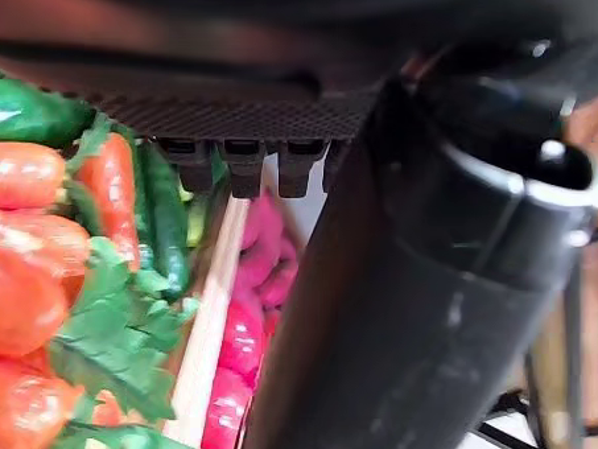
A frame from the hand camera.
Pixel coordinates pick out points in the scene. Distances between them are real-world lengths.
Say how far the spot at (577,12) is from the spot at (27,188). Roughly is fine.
26 cm

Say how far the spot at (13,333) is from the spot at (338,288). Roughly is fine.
16 cm

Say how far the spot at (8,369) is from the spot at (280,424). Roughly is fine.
15 cm

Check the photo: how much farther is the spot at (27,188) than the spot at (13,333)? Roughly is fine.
6 cm

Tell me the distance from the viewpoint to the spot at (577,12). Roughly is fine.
5 cm

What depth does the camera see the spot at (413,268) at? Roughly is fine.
6 cm

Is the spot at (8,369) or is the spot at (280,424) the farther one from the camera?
the spot at (8,369)

